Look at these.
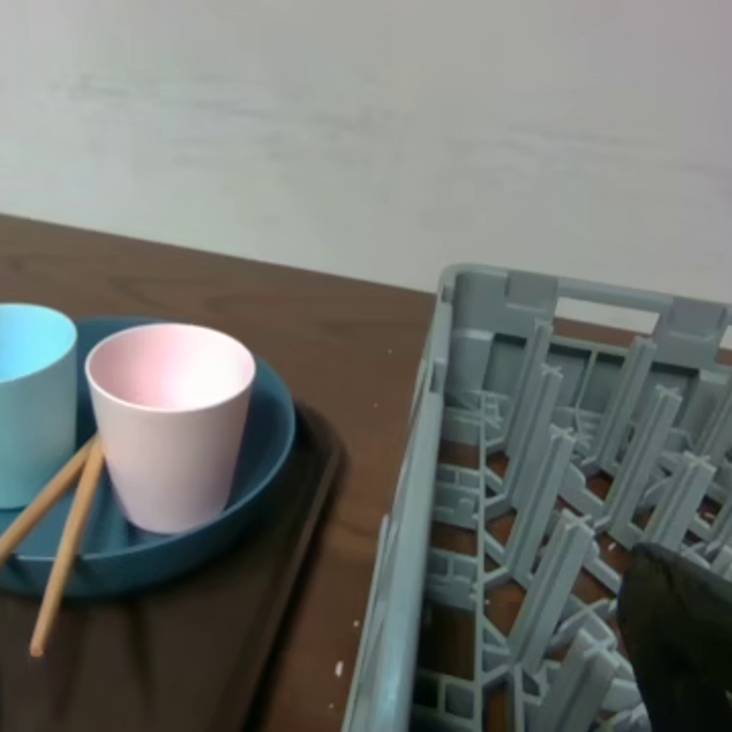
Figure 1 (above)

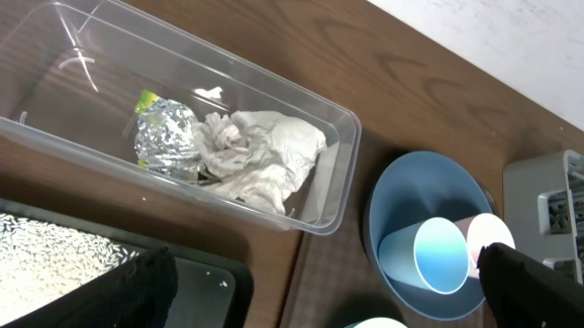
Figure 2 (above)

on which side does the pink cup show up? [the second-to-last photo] Left.
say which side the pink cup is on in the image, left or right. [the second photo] Right.
